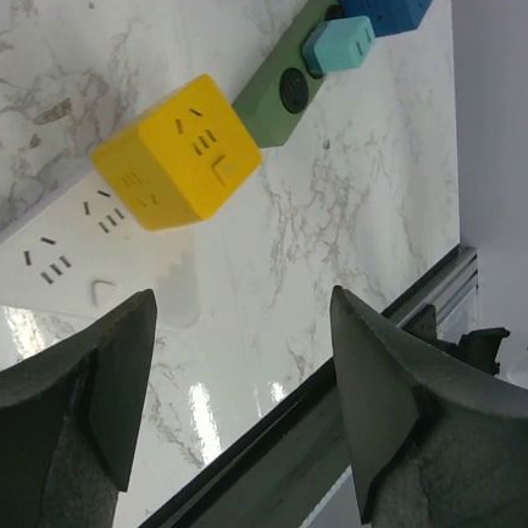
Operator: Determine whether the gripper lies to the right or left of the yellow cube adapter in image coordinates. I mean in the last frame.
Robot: Right
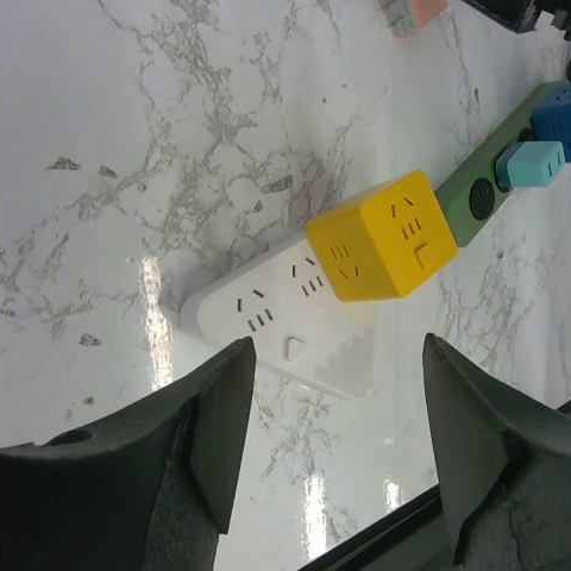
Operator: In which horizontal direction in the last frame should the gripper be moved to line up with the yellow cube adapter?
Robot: Right
